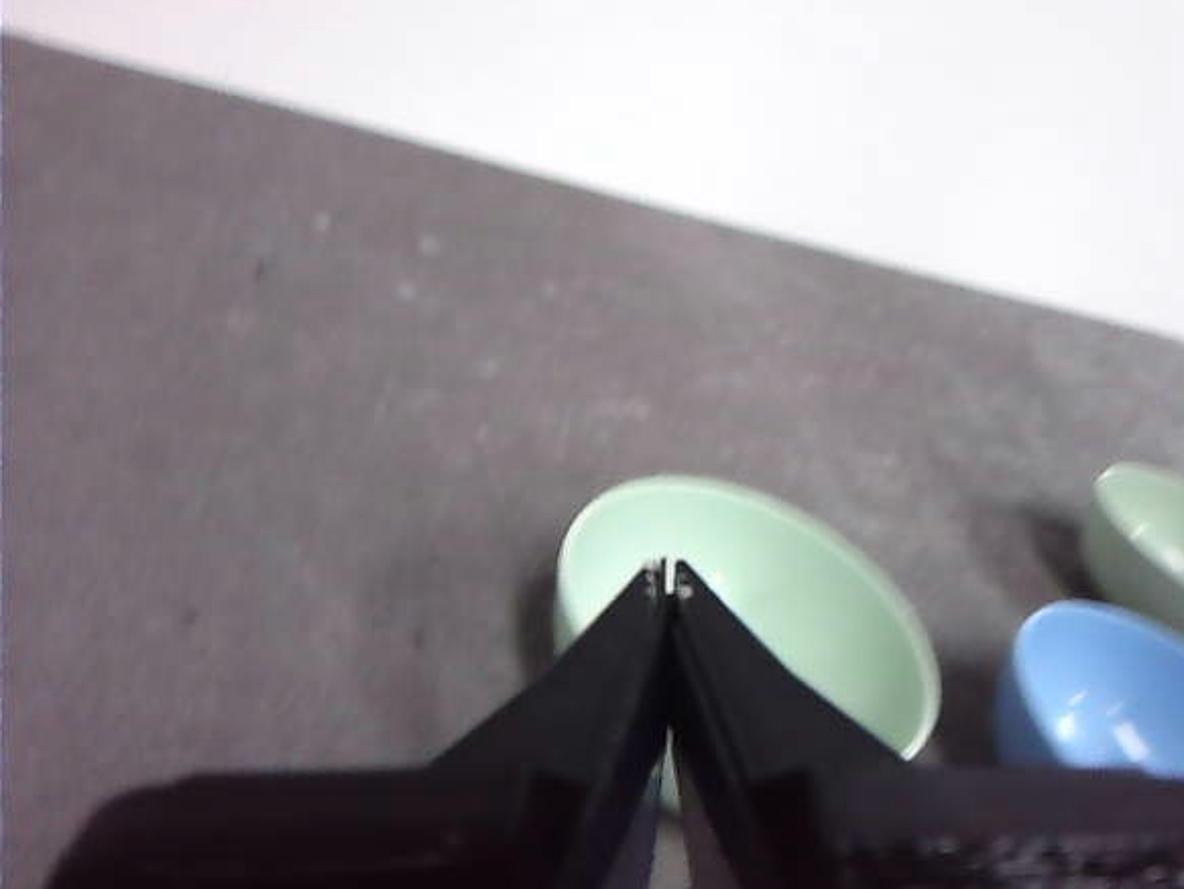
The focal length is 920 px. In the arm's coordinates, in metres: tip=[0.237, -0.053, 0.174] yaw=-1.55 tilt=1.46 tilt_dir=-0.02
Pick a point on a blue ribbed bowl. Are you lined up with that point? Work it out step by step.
Blue ribbed bowl: at (1140, 721)
Where the gripper would land, going straight down: below the picture
Error right in the picture ≈ 0.277 m
Error up in the picture ≈ 0.197 m
Picture right, in the arm's axes = (cos(yaw), sin(yaw)) = (cos(-1.55), sin(-1.55)) = (0.021, -1.000)
Picture up, in the arm's axes = (-sin(yaw), cos(yaw)) = (1.000, 0.021)
Move = error right * picture right + error up * picture up = 0.277 * (0.021, -1.000) + 0.197 * (1.000, 0.021) = (0.203, -0.273) m
Target = tip + move = (0.237, -0.053) + (0.203, -0.273) = (0.440, -0.326) m
Distance to move = sqrt(0.203^2 + (-0.273)^2) = 0.340 m
Lined up (within 0.02 m)? 0.340 >= 0.02, so no
